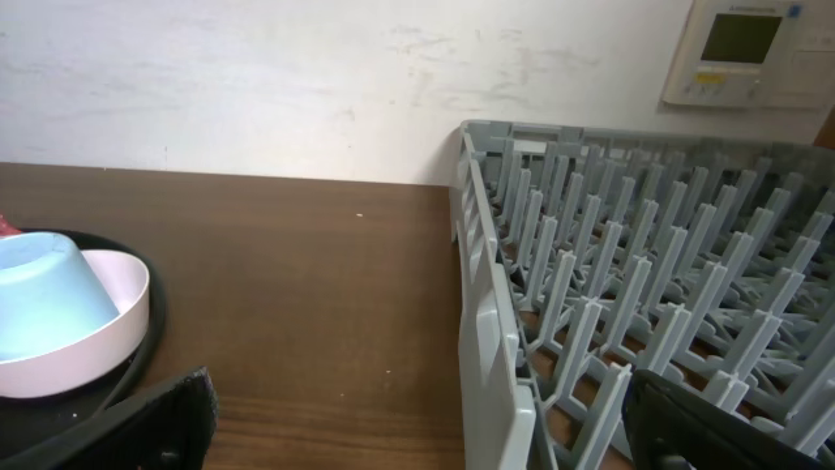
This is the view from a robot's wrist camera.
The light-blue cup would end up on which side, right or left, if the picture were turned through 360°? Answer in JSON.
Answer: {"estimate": "left"}
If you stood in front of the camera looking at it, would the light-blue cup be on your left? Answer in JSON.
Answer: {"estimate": "no"}
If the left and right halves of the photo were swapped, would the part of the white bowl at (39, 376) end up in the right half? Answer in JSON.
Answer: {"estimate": "yes"}
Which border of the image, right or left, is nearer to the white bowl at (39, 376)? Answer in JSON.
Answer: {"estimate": "left"}
